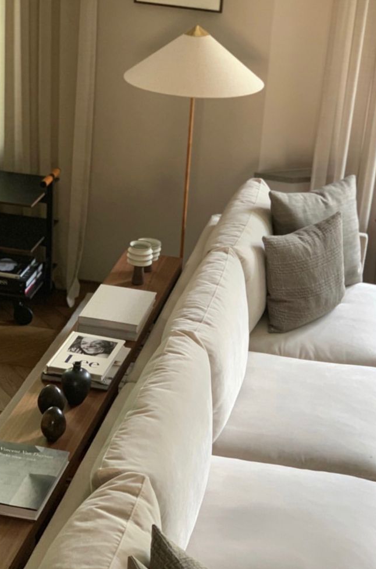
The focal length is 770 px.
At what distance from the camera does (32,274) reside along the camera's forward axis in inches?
147

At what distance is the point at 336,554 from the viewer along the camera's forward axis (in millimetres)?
1848

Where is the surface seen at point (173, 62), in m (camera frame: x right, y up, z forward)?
(-0.06, 0.90, 3.12)

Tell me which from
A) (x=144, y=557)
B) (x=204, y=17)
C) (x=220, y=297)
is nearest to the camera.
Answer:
(x=144, y=557)

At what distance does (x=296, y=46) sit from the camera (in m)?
3.71

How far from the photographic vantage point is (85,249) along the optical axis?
13.7 feet

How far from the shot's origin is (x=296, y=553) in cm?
183

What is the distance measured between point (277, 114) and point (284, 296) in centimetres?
128

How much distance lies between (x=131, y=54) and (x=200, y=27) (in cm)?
58

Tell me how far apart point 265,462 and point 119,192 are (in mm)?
2142

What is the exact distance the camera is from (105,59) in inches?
149

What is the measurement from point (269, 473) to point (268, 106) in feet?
7.20

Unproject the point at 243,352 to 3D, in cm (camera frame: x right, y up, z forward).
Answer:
(18, -22, 254)

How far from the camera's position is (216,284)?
8.11ft

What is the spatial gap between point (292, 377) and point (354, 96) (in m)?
1.65

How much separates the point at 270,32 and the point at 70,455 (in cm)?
244

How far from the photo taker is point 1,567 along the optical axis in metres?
1.65

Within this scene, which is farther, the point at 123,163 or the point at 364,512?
the point at 123,163

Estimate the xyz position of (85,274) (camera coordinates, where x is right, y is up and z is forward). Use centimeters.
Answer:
(-56, 5, 426)

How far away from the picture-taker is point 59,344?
3479mm

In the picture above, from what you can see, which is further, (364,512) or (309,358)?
(309,358)

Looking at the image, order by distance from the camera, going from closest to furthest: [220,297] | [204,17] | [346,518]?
[346,518] < [220,297] < [204,17]

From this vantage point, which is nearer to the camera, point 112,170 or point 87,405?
point 87,405
